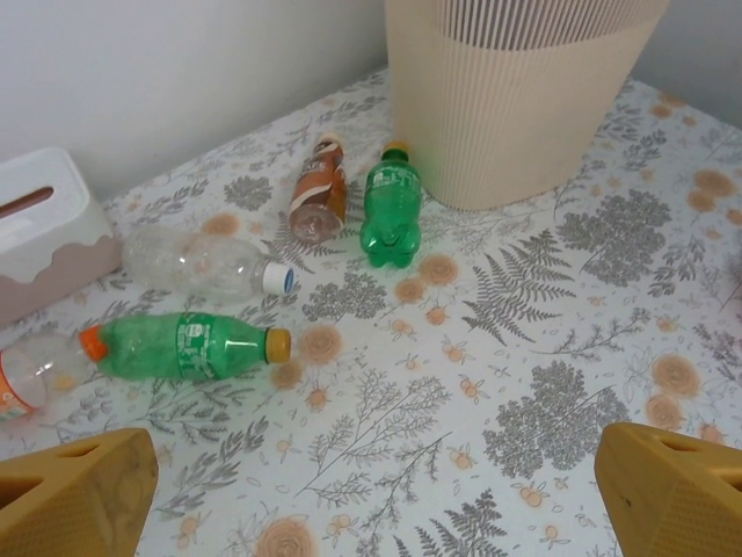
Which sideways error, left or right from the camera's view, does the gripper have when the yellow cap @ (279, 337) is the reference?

right

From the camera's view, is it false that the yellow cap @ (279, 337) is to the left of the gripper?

no

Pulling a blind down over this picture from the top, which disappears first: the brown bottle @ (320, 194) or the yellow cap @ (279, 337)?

the brown bottle

